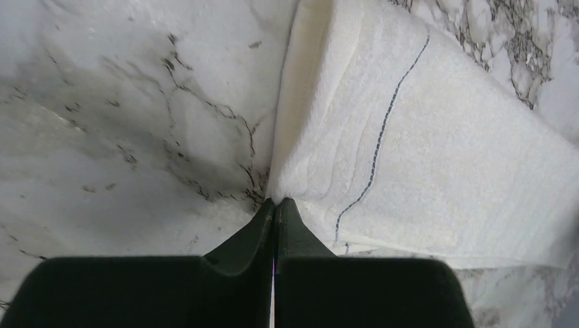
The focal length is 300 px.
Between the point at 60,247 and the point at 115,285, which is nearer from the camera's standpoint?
the point at 115,285

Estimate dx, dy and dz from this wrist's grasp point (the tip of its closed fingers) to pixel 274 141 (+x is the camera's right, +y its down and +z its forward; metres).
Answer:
(-0.002, -0.032, 0.007)

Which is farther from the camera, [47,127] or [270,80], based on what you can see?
[270,80]

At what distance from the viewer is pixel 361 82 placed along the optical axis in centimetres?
17.2

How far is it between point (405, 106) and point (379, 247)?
0.363ft

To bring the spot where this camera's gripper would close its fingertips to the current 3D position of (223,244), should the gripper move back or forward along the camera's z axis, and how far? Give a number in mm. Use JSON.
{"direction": "back", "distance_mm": 62}

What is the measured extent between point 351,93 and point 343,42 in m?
0.030

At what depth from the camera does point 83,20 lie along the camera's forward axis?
10.4 cm

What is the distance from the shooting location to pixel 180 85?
0.413 ft

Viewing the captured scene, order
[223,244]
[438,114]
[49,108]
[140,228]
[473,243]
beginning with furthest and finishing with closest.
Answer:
1. [473,243]
2. [438,114]
3. [140,228]
4. [49,108]
5. [223,244]

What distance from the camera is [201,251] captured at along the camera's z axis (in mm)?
157

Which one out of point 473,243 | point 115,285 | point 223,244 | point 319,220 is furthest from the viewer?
point 473,243

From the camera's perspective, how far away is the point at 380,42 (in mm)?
169

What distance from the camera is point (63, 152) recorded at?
114 mm

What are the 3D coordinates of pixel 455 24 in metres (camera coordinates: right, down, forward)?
(0.106, -0.093, 0.190)

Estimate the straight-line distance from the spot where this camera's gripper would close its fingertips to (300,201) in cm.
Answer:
3.0

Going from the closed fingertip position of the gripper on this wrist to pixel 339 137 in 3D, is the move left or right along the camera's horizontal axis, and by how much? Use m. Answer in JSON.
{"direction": "right", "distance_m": 0.035}

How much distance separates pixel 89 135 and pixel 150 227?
49 millimetres

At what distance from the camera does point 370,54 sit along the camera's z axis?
169mm

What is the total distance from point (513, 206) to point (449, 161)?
15.9 cm

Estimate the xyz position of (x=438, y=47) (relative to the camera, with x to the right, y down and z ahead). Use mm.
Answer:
(94, -77, 189)

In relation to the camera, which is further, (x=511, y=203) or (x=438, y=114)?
(x=511, y=203)

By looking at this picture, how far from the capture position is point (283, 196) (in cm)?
16.1

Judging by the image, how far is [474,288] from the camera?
0.351 metres

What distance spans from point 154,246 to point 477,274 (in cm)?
35.5

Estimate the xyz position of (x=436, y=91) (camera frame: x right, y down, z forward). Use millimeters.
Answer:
(101, -53, 205)

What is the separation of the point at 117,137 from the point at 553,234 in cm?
54.8
